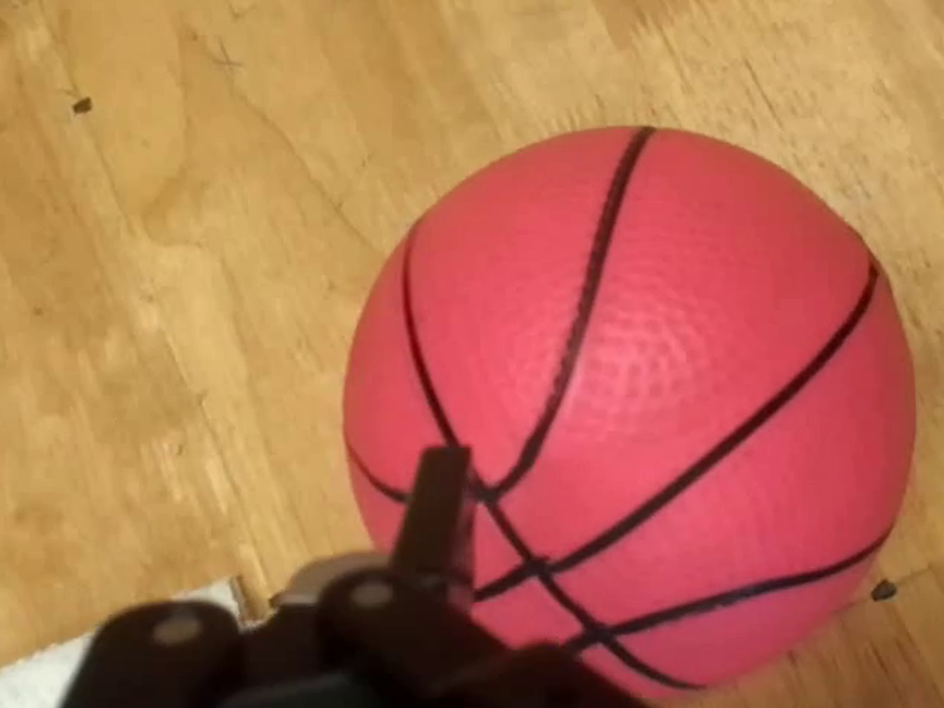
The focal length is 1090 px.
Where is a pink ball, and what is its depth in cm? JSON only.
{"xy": [650, 387], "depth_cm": 19.3}
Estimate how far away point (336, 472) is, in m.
0.304
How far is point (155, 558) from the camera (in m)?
0.310
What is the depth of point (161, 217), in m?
0.320
